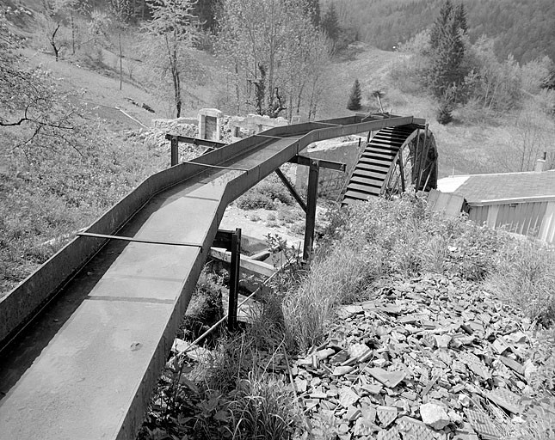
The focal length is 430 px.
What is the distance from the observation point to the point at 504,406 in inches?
115

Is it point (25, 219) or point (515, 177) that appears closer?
point (25, 219)

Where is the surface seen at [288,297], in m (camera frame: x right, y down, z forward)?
(0.11, 0.75, 4.17)

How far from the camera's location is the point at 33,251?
689 centimetres

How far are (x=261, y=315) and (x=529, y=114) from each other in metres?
42.7

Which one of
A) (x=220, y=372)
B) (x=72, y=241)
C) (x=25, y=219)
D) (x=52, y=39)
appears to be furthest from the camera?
(x=52, y=39)

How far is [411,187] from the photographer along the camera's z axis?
818 cm

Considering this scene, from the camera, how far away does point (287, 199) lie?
44.0 feet

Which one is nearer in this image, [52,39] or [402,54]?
[52,39]

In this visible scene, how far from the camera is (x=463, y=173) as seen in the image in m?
30.0

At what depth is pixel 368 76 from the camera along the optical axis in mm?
50594

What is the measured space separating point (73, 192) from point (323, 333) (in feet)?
26.7

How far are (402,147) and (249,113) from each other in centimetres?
1654

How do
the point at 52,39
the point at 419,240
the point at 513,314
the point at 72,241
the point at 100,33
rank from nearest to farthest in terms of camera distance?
1. the point at 72,241
2. the point at 513,314
3. the point at 419,240
4. the point at 52,39
5. the point at 100,33

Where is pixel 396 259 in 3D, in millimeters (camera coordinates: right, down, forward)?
(1433, 472, 5230)

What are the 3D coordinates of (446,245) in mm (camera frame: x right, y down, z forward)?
(2116, 318, 5438)

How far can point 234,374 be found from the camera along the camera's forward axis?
10.5 feet

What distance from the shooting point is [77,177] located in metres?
10.8

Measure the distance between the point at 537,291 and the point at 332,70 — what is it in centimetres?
3218

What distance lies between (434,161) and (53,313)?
14676 millimetres

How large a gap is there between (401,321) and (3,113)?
8.82 m

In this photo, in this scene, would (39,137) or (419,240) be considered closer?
(419,240)

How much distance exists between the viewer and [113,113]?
68.6ft
